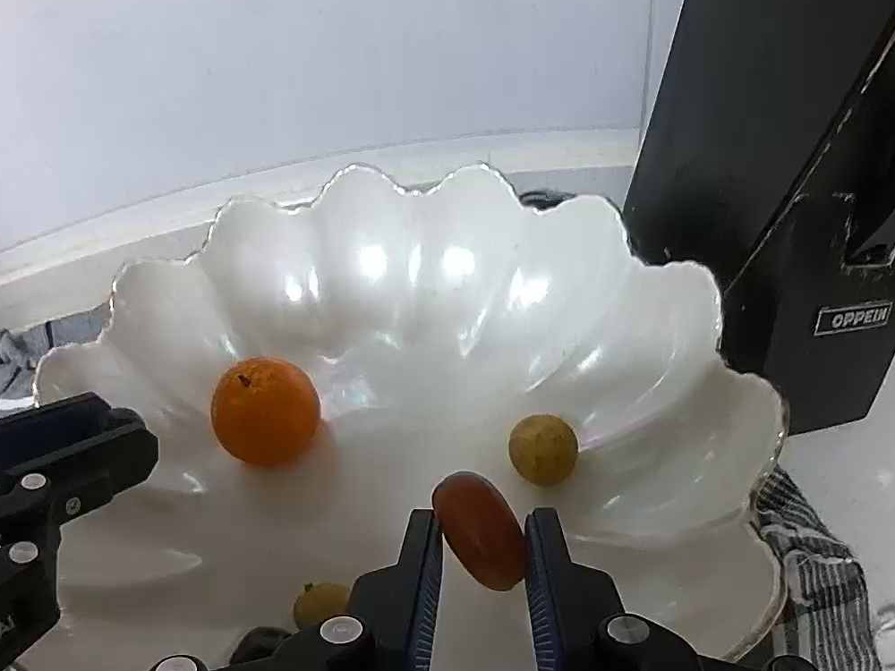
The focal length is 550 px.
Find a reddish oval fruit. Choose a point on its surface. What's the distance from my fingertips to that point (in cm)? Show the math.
Where the fingertips would meet: at (486, 527), depth ≈ 12.9 cm
Reddish oval fruit: at (481, 529), depth ≈ 11.8 cm
Ahead = object depth - fingertip depth = 11.8 - 12.9 = -1.1 cm
Right of the fingertips ≈ -0.1 cm
Down from the fingertips ≈ -0.3 cm
Total distance = sqrt(ahead^2 + right^2 + down^2) = sqrt((-1.1)^2 + (-0.1)^2 + (-0.3)^2) = 1.1 cm
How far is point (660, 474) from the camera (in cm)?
18.4
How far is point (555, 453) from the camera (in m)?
0.201
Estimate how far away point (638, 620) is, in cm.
7.8
